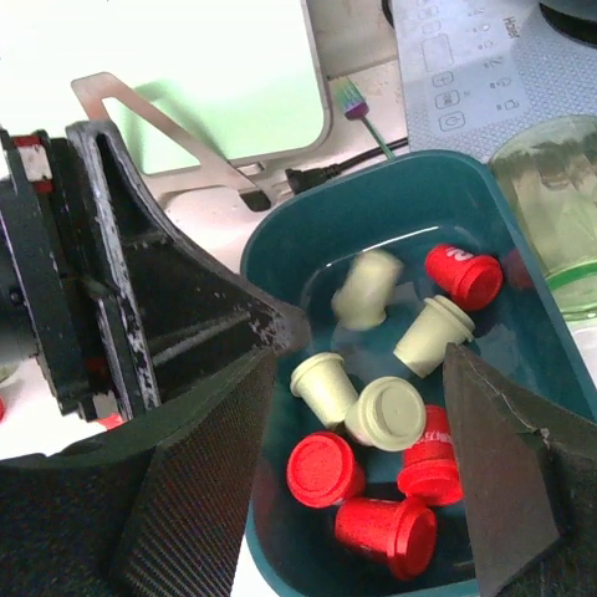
[request] Can you tell me the distance from the gripper's fingers to the dark teal storage basket at (423, 199), in inches? Answer in JSON.
[reply] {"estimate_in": 8.2}
